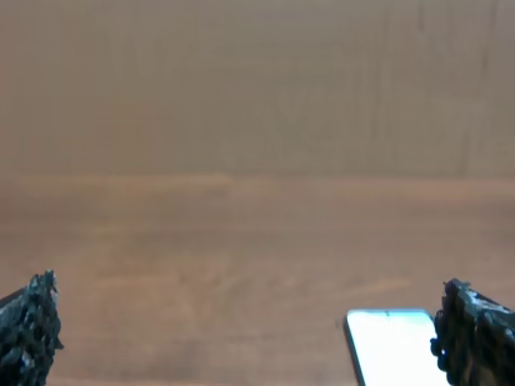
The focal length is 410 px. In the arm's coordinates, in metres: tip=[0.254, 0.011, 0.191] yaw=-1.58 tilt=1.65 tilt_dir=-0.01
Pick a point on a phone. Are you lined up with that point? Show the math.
Phone: at (390, 334)
Where the gripper would land, going straight down: below the picture
Offset right in the picture ≈ 0.118 m
Offset up in the picture ≈ 0.182 m
Picture right, in the arm's axes = (cos(yaw), sin(yaw)) = (cos(-1.58), sin(-1.58)) = (-0.009, -1.000)
Picture up, in the arm's axes = (-sin(yaw), cos(yaw)) = (1.000, -0.009)
Move = offset right × picture right + offset up × picture up = 0.118 × (-0.009, -1.000) + 0.182 × (1.000, -0.009) = (0.181, -0.120) m
Goal = tip + move = (0.254, 0.011) + (0.181, -0.120) = (0.435, -0.109) m
Distance to move = √(0.181² + (-0.120)²) = 0.217 m
Lined up (within 0.02 m)? 0.217 ≥ 0.02, so no
